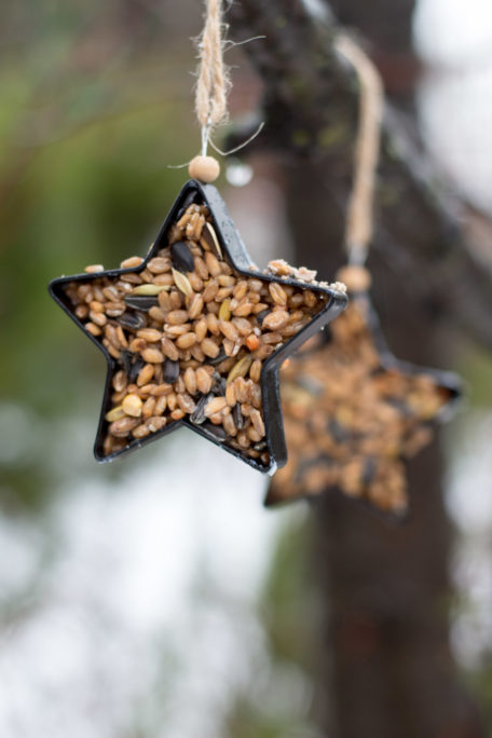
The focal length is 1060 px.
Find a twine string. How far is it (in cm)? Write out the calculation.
Location: (363, 152)
Opposite edges: (360, 264), (363, 51)
Size in the image = √((363 − 360)² + (264 − 51)²) = 213 px
Real size ≈ 6.6 cm
Distance = focal length × real size / size in the image = 1060 × 6.6 / 213 = 32.8 cm
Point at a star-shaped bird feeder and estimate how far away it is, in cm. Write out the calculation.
Location: (196, 333)
Opposite edges: (192, 428), (205, 185)
Size in the image = √((205 − 192)² + (428 − 185)²) = 243 px
Real size ≈ 5.9 cm
Distance = focal length × real size / size in the image = 1060 × 5.9 / 243 = 25.7 cm
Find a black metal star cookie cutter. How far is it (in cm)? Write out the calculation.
Location: (269, 364)
Opposite edges: (182, 187), (254, 467)
Size in the image = √((254 − 182)² + (467 − 187)²) = 289 px
Real size ≈ 6.8 cm
Distance = focal length × real size / size in the image = 1060 × 6.8 / 289 = 24.9 cm
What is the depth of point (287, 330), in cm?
24.7
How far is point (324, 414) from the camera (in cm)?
32.7
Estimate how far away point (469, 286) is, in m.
0.43
